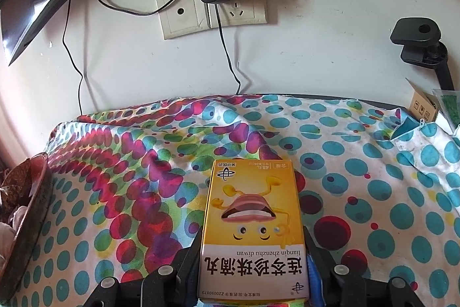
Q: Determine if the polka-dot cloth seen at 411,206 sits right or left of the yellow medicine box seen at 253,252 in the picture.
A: Right.
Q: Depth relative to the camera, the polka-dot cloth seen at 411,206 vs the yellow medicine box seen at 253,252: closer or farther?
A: Farther.
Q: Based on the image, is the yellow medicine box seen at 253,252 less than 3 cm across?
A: No.
